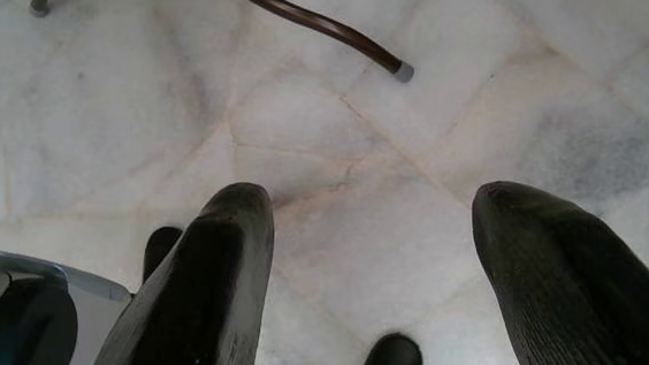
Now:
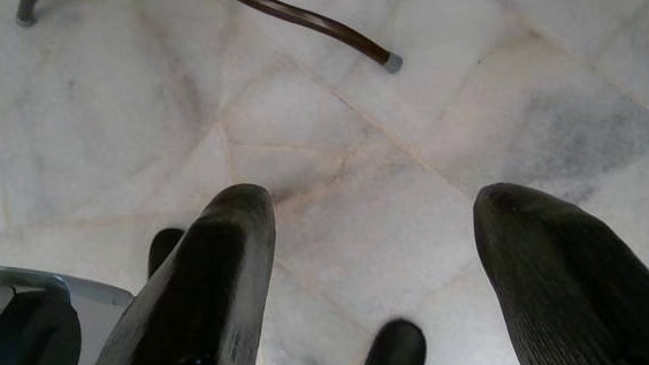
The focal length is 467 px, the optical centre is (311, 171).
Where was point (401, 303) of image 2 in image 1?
[399, 317]
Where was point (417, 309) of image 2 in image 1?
[415, 324]
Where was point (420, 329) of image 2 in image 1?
[417, 345]
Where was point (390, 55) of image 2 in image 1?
[402, 64]
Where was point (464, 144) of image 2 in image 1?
[472, 159]
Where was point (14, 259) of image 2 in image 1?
[12, 249]
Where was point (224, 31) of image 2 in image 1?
[236, 31]
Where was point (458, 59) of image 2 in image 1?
[471, 71]
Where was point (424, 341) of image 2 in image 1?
[420, 357]
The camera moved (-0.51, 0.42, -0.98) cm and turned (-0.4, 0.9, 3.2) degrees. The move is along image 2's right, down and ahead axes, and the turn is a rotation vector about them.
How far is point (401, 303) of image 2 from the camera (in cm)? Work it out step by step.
In image 1: (399, 317)
Lens distortion: small
With the camera's turn undone = (399, 317) rotated by (0.4, -0.9, -3.2) degrees = (399, 308)
Parallax in y = 308 − 303 = 5 px, too small to triangulate
Depth ≈ 63.7 cm
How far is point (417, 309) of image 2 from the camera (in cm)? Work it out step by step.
In image 1: (415, 324)
Lens distortion: small
With the camera's turn undone = (415, 324) rotated by (0.4, -0.9, -3.2) degrees = (415, 314)
Parallax in y = 314 − 309 = 5 px, too small to triangulate
Depth ≈ 63.2 cm
